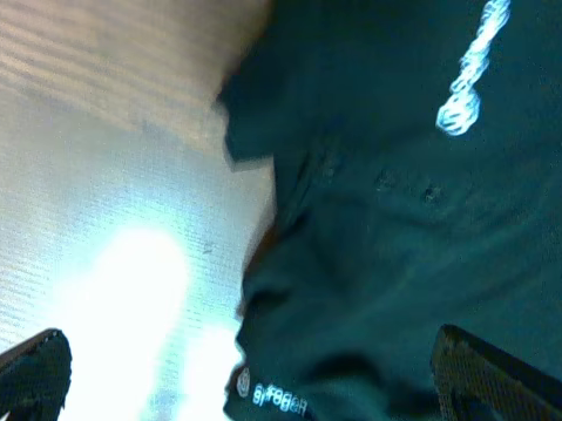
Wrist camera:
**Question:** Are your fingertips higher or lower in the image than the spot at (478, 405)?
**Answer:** higher

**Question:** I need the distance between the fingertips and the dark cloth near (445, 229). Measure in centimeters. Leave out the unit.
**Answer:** 23.7

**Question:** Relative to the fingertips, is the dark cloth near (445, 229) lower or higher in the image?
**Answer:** higher

